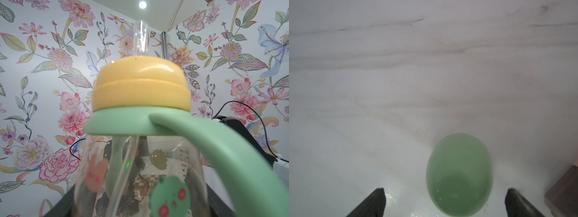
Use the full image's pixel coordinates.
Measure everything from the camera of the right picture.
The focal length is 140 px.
is it lined up with the green cap at [459, 171] within 4 cm or not
Answer yes or no.
yes
What's the depth of the green cap at [459, 171] in this frame?
The camera is 9.0 cm from the green cap at [459, 171].
